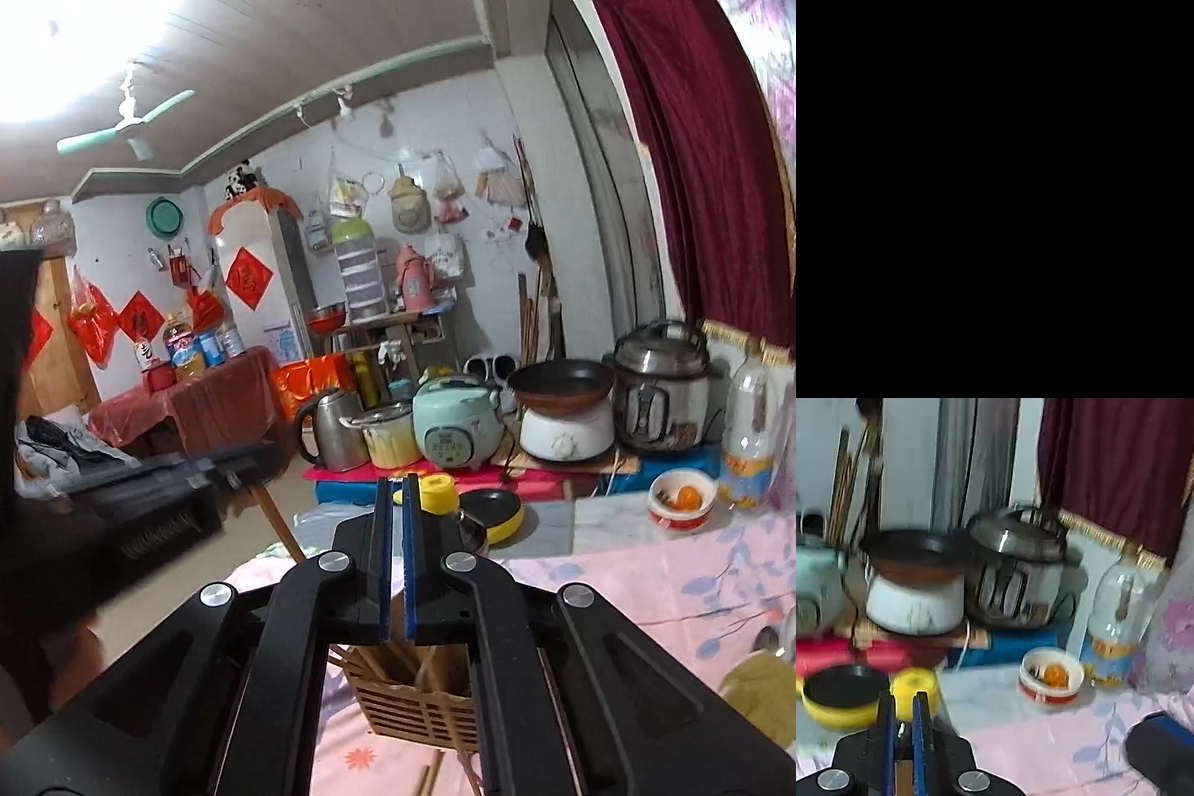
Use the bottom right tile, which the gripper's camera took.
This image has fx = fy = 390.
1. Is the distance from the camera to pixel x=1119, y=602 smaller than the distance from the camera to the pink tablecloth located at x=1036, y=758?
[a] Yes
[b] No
[b]
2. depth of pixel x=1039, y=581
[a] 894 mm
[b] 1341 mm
[a]
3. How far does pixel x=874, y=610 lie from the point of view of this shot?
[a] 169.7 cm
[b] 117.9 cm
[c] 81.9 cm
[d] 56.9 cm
[c]
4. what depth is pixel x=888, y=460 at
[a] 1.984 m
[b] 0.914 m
[a]
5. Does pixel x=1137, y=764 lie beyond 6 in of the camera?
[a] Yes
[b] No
[b]
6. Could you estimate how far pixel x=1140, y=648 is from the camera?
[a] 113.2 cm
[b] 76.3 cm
[b]
